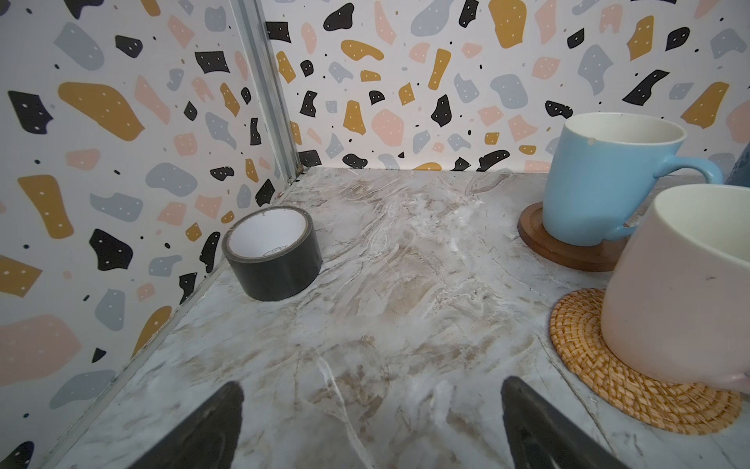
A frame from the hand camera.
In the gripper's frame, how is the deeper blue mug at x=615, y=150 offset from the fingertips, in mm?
In the gripper's own frame, the offset from the fingertips to the deeper blue mug at x=615, y=150 is 197 millimeters right, 59 millimeters up and 154 millimeters forward.
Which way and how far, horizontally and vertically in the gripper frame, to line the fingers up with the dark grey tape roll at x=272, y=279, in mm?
Move 91 millimeters left and 50 millimeters down.
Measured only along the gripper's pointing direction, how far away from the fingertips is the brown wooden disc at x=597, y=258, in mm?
Still 164 millimeters.
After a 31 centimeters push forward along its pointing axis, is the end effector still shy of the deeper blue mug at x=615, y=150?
No
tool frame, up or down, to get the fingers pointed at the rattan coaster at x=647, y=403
To aim directly at the rattan coaster at x=647, y=403, the end effector must shift, in its own frame, down.
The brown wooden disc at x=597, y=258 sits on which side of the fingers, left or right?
Pretty sure it's right.
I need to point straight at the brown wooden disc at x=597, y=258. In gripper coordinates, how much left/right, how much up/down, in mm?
The gripper should go 228 millimeters right and 37 millimeters down.
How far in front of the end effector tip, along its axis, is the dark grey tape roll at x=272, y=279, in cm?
Roughly 15.1 centimeters ahead of the tips.
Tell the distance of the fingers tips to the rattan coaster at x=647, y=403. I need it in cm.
Something like 20.3 centimeters.
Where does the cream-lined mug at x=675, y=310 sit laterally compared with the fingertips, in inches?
Best guess: 6.7 inches right.
